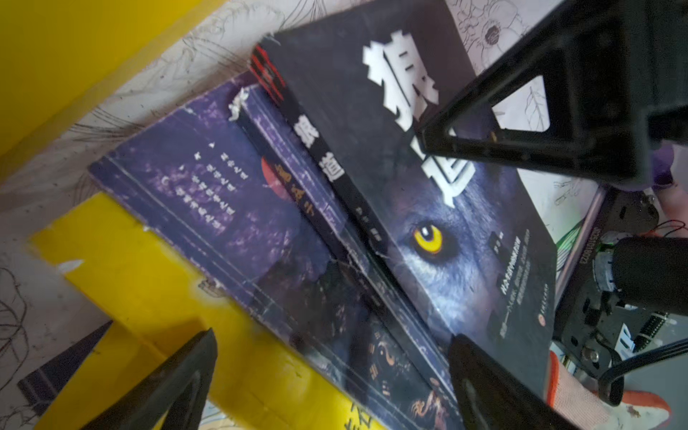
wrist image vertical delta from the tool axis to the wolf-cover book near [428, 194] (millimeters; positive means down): -36
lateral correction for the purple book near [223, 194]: left
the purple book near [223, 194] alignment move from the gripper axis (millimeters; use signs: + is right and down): (-47, -45)
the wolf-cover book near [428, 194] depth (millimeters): 131
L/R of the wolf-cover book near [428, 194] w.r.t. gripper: right
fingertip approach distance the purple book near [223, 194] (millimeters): 40
